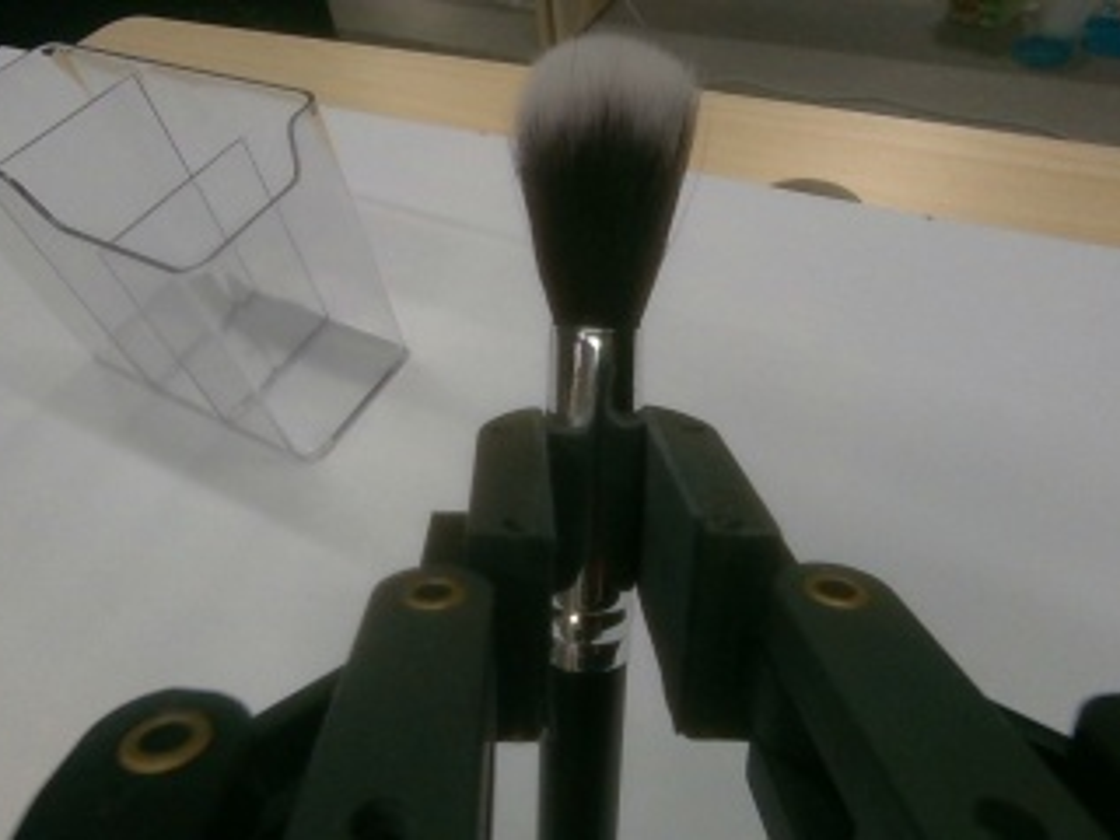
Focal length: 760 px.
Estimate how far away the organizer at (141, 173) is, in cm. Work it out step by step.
Real span ≈ 16.0 cm
Edge pixels: (43, 48), (362, 406)
Span in the image = sqrt((362 - 43)^2 + (406 - 48)^2) = 480 px
Distance from the camera = focal length * real span / span in the image = 760 * 16.0 / 480 = 25.3 cm
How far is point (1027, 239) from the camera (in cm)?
27.4
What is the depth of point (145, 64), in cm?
23.6
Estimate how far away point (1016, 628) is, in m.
0.191
